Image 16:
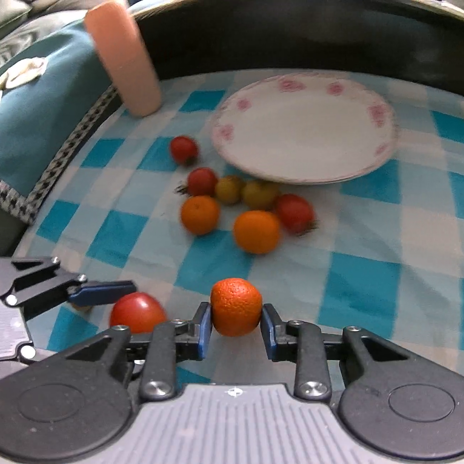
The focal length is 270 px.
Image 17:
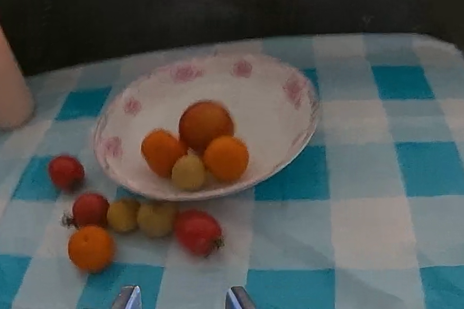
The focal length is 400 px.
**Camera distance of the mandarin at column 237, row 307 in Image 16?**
Approx. 13.1 centimeters

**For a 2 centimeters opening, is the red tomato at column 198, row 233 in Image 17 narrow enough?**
Nope

